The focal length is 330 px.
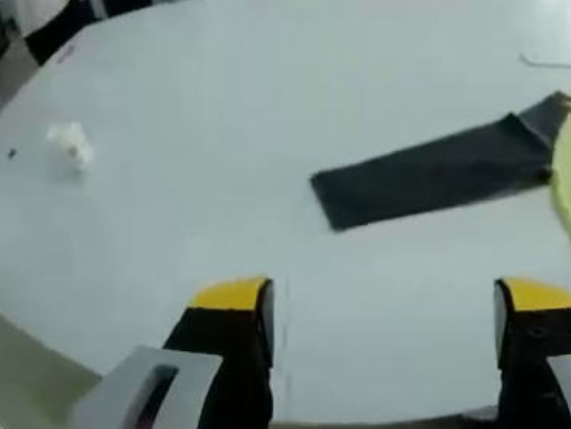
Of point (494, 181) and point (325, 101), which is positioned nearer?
point (494, 181)

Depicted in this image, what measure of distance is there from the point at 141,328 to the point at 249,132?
0.318 m

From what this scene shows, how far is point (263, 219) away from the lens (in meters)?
0.394

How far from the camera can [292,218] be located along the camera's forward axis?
15.22 inches

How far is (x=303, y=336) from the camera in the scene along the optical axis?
0.306 metres

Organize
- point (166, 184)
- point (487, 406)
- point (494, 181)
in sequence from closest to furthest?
point (487, 406), point (494, 181), point (166, 184)

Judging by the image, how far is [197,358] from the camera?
0.079m

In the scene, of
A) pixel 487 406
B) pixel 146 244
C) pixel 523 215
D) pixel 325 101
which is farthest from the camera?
pixel 325 101

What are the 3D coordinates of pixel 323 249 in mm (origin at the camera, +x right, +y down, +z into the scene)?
(40, 38, 356)

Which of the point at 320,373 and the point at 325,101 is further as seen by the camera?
the point at 325,101

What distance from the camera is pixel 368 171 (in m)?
0.402

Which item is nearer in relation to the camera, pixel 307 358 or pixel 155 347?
pixel 307 358

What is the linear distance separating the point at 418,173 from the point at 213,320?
350mm

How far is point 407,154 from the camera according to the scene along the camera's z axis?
404 millimetres

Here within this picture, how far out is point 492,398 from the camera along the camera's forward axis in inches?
8.79

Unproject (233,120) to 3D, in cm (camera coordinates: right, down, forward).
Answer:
(-8.8, -14.6, 51.5)

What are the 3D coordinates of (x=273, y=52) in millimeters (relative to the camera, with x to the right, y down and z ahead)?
(-38, -333, 635)

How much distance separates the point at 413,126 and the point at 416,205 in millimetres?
144

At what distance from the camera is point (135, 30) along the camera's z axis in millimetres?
931

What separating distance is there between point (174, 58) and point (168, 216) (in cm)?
48.0

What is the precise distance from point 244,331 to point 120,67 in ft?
2.937

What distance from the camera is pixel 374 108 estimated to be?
473 mm

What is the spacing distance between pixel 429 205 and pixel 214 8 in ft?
3.035
